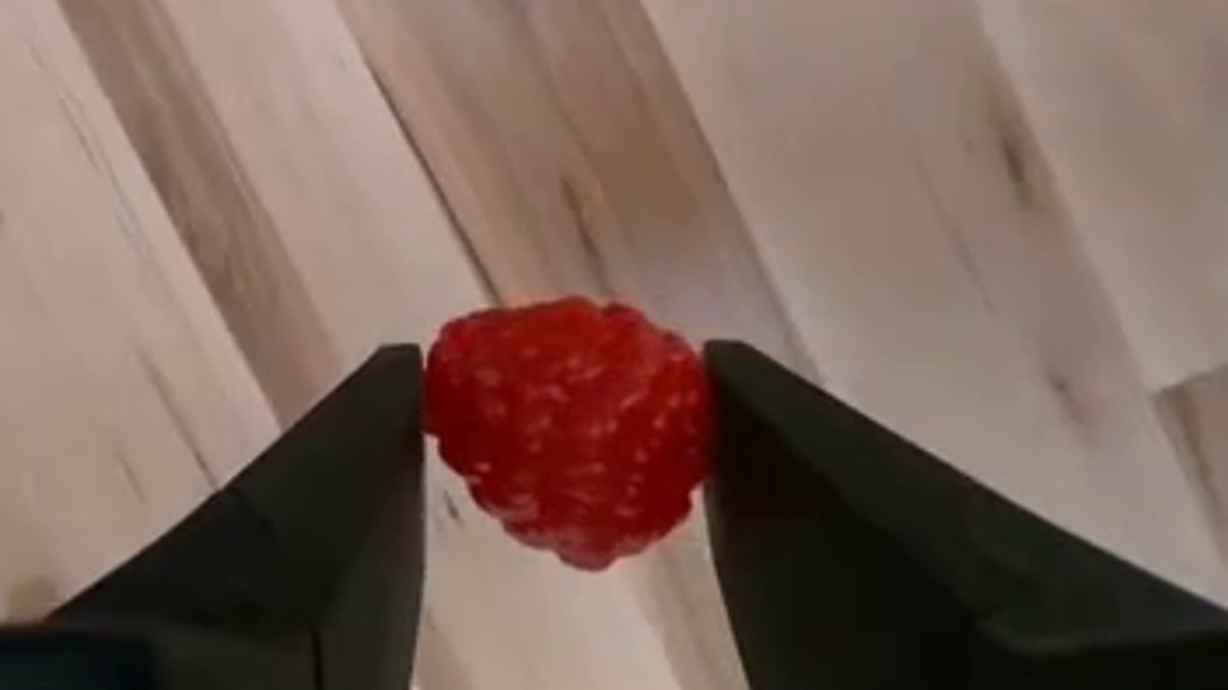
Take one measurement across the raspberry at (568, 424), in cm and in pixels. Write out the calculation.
True span ~ 2.3 cm
Edges: (568, 299), (568, 562)
Span in the image = 562 - 299 = 263 px
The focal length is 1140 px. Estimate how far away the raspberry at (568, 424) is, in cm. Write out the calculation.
Depth = focal length * true span / span in the image = 1140 * 2.3 / 263 = 10.0 cm
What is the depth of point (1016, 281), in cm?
16.6
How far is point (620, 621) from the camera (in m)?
0.19
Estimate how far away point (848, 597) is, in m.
0.07
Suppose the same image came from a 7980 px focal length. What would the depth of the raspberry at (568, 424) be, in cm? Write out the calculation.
Depth = focal length * true span / span in the image = 7980 * 2.3 / 263 = 69.8 cm
